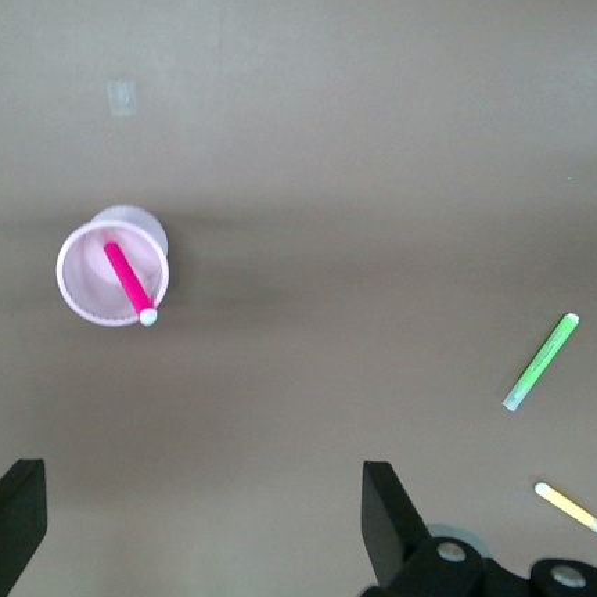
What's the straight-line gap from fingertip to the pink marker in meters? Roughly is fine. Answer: 0.29
